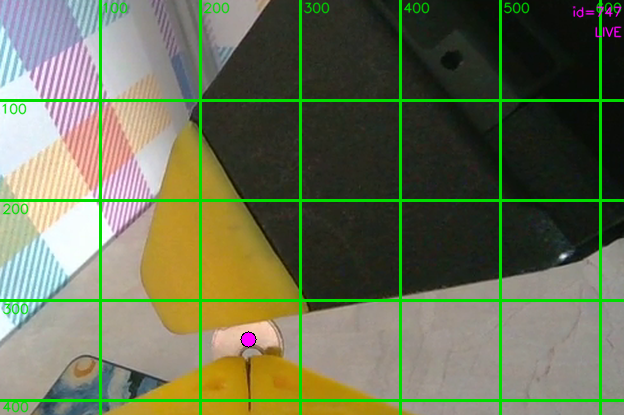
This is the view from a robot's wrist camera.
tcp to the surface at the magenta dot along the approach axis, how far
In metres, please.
Around 0.005 metres to go.

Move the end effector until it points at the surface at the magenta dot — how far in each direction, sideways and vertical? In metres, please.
0.000 metres to the left and 0.007 metres up in the gripper frame.

